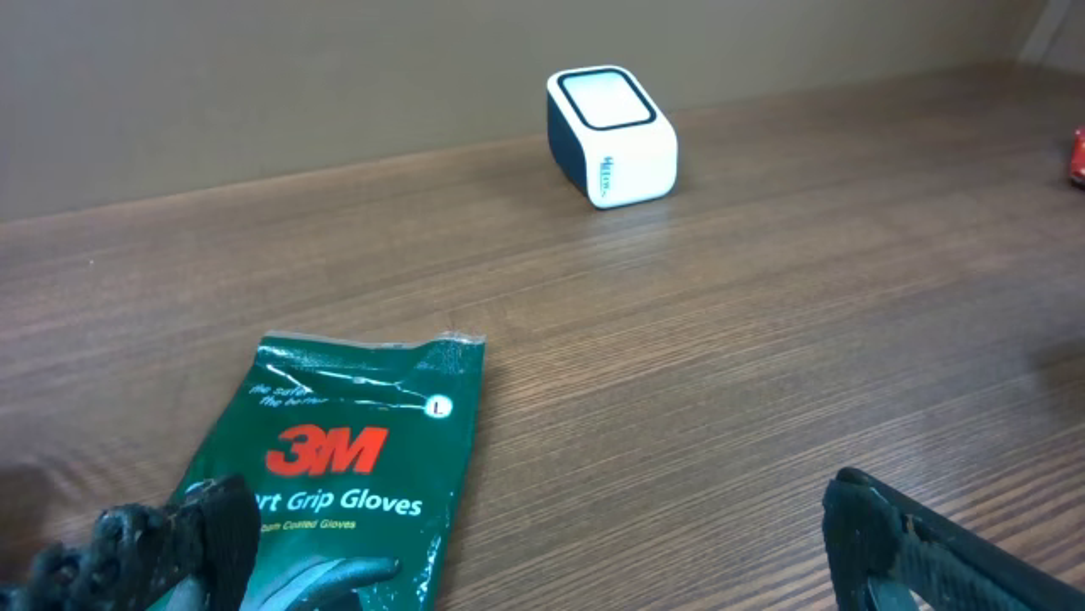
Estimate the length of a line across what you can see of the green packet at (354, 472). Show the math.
Real size ≈ 13.6 cm
Edge pixels: (187, 471), (463, 473)
Size in the image = √((463 - 187)² + (473 - 471)²) = 276 px
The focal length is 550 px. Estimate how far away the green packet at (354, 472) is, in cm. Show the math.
Distance = focal length × real size / size in the image = 550 × 13.6 / 276 = 27.1 cm
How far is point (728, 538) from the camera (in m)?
0.247
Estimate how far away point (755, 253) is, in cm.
42.8
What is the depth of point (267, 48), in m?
0.489
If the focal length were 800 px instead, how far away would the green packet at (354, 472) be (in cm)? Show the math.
Distance = focal length × real size / size in the image = 800 × 13.6 / 276 = 39.4 cm
